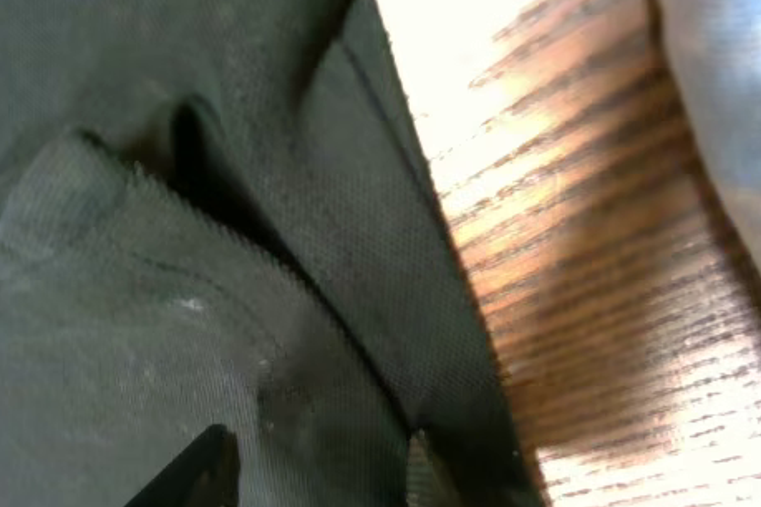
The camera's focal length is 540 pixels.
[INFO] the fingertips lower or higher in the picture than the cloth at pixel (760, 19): lower
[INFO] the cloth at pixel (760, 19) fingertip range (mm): 83
